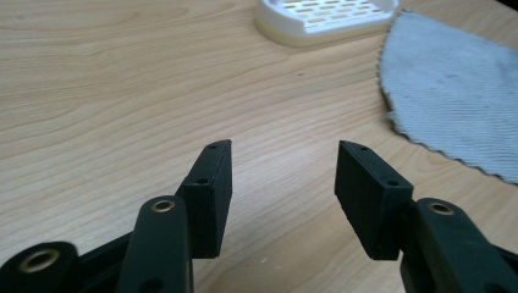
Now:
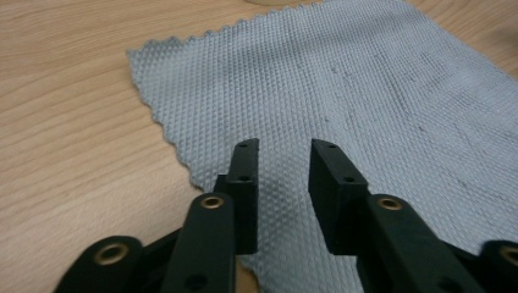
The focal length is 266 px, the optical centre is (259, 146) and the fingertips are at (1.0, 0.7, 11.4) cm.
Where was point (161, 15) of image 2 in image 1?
[210, 53]
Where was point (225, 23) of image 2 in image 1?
[262, 61]
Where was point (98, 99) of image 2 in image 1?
[165, 121]
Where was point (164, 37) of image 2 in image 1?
[213, 71]
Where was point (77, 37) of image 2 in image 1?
[144, 69]
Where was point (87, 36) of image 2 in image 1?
[152, 68]
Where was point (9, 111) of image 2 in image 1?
[97, 129]
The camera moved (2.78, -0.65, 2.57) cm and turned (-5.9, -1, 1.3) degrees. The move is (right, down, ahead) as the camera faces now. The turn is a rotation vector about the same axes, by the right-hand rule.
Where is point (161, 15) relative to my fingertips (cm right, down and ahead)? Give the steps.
In image 1: (210, 53)
Lens distortion: small
Without the rotation = (210, 53) rotated by (5.9, 1, -1.3) degrees = (210, 23)
Parallax in x = 210 − 161 = 49 px
Pixels from centre = 210 − 259 = -49 px
Depth = (focal length × move right − pixels from centre × move ahead) / parallax = (266 × 2.78 − (-49) × 2.57) / 49 = (739.48 − (-125.93)) / 49 = 865.41 / 49 = 17.7 cm
Right of the camera = (x − centre x) × depth / focal length = (161 − 259) × 17.7 / 266 = -6.5 cm
Down from the camera = (y − centre y) × depth / focal length = (15 − 146) × 17.7 / 266 = -8.7 cm
Offset = (right, down, depth) − fingertips = (-6.5, -8.7, 17.7) − (1.0, 0.7, 11.4) = (-7.5, -9.4, 6.3) cm
Would the fingertips close on that exact spot? no
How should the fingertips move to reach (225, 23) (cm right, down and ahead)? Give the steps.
In image 1: (262, 61)
Lens distortion: small
Without the rotation = (262, 61) rotated by (5.9, 1, -1.3) degrees = (265, 30)
Parallax in x = 265 − 225 = 40 px
Pixels from centre = 265 − 259 = 6 px
Depth = (focal length × move right − pixels from centre × move ahead) / parallax = (266 × 2.78 − 6 × 2.57) / 40 = (739.48 − 15.42) / 40 = 724.06 / 40 = 18.1 cm
Right of the camera = (x − centre x) × depth / focal length = (225 − 259) × 18.1 / 266 = -2.3 cm
Down from the camera = (y − centre y) × depth / focal length = (23 − 146) × 18.1 / 266 = -8.4 cm
Offset = (right, down, depth) − fingertips = (-2.3, -8.4, 18.1) − (1.0, 0.7, 11.4) = (-3.3, -9.1, 6.7) cm
Would the fingertips close on that exact spot? no
